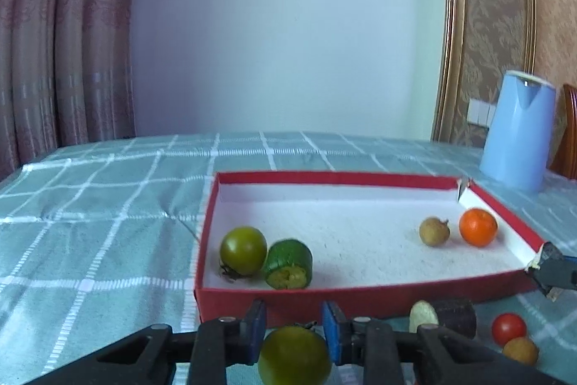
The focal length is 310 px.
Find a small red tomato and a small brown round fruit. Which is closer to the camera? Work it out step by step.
Small red tomato: pixel (509, 328), depth ≈ 16.7 cm
Small brown round fruit: pixel (434, 231), depth ≈ 27.3 cm
Depths: 16.7 < 27.3
Closer to the camera: small red tomato
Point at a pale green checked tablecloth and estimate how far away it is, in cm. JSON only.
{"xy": [97, 217], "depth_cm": 28.4}
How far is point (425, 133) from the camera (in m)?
1.099
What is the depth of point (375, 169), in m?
0.469
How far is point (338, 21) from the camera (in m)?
0.935
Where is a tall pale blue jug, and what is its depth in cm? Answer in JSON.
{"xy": [517, 129], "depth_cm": 46.1}
